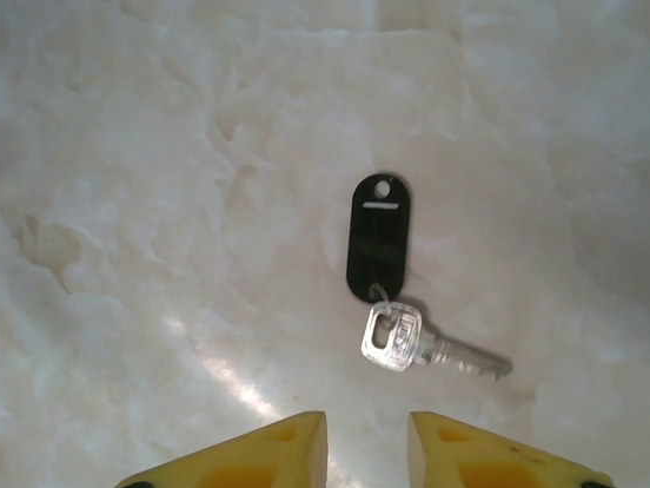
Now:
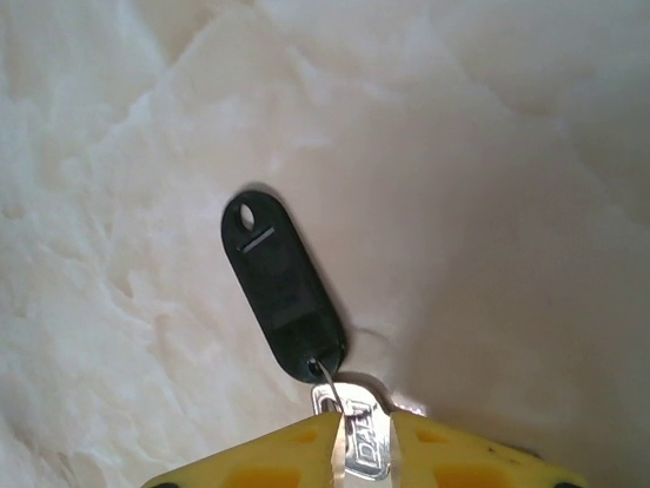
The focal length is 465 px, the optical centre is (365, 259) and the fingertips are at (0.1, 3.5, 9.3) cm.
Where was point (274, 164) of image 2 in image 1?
[414, 130]
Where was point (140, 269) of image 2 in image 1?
[253, 127]
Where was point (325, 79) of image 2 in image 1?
[475, 110]
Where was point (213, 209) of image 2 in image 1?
[351, 128]
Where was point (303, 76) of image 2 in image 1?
[463, 99]
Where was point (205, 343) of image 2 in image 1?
[280, 202]
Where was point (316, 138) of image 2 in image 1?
[448, 133]
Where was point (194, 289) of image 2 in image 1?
[296, 164]
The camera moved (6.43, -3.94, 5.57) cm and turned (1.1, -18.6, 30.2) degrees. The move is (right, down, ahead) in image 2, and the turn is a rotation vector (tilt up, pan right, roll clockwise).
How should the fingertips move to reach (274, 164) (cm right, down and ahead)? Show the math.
In image 1: (414, 130)
Lens distortion: small
Corrected for the turn = (414, 130) rotated by (-1.1, 18.6, -30.2) degrees = (492, 83)
Disparity in x = 492 - 274 = 218 px
Pixels from centre = 492 - 365 = 127 px
Depth = (focal length * move right - pixels from centre * move ahead) / disparity = (465 * 6.43 - 127 * 5.57) / 218 = (2989.95 - 707.39) / 218 = 2282.56 / 218 = 10.5 cm
Right of the camera = (x - centre x) * depth / focal length = (274 - 365) * 10.5 / 465 = -2.1 cm
Down from the camera = (y - centre y) * depth / focal length = (164 - 259) * 10.5 / 465 = -2.1 cm
From the fingertips = (right, down, depth) - fingertips = (-2.1, -2.1, 10.5) - (0.1, 3.5, 9.3) = (-2.2, -5.6, 1.2) cm
Between the fingers? no
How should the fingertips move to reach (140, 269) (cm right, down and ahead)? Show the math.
In image 1: (253, 127)
Lens distortion: small
Corrected for the turn = (253, 127) rotated by (-1.1, 18.6, -30.2) degrees = (353, 174)
Disparity in x = 353 - 140 = 213 px
Pixels from centre = 353 - 365 = -12 px
Depth = (focal length * move right - pixels from centre * move ahead) / disparity = (465 * 6.43 - (-12) * 5.57) / 213 = (2989.95 - (-66.84)) / 213 = 3056.79 / 213 = 14.4 cm
Right of the camera = (x - centre x) * depth / focal length = (140 - 365) * 14.4 / 465 = -7.0 cm
Down from the camera = (y - centre y) * depth / focal length = (269 - 259) * 14.4 / 465 = 0.3 cm
From the fingertips = (right, down, depth) - fingertips = (-7.0, 0.3, 14.4) - (0.1, 3.5, 9.3) = (-7.1, -3.2, 5.1) cm
Between the fingers? no
